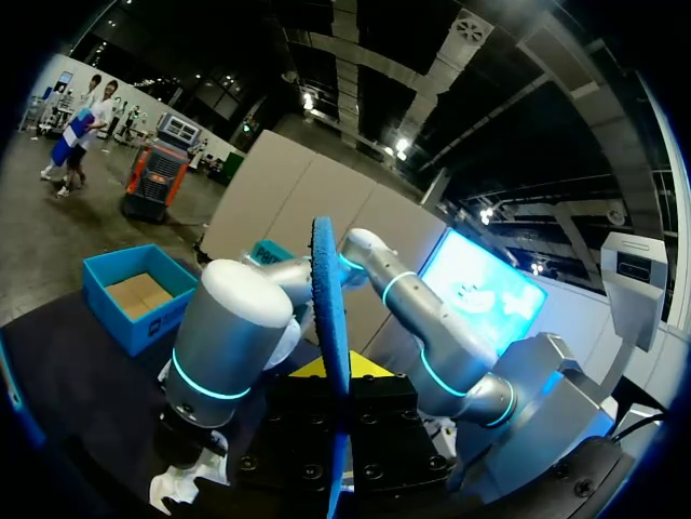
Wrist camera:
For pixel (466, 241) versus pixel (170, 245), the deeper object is pixel (170, 245).
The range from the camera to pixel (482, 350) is 30 cm.
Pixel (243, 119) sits 596 cm from the camera.
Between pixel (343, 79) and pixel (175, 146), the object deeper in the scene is pixel (343, 79).
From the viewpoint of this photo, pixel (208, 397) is 16 cm away.
